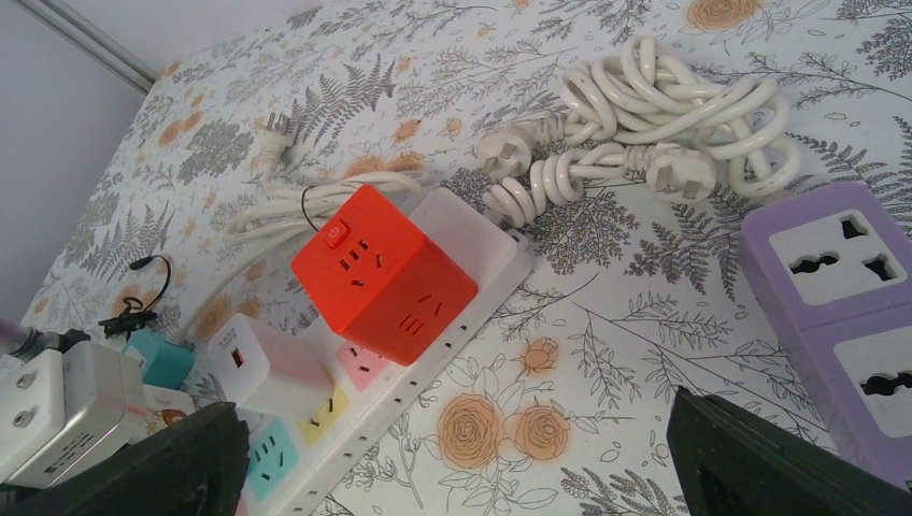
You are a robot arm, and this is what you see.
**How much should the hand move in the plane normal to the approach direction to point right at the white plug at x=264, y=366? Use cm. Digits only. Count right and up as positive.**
[-10.0, -7.1]

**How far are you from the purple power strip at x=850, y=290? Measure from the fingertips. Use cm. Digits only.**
17.0

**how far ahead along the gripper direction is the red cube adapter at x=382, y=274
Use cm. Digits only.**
10.9

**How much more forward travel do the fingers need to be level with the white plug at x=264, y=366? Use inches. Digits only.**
4.2

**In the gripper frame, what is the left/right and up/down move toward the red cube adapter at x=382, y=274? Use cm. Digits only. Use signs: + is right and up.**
[-3.8, -2.1]

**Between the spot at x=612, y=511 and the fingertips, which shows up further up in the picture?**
the fingertips

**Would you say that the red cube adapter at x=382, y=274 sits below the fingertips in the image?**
no

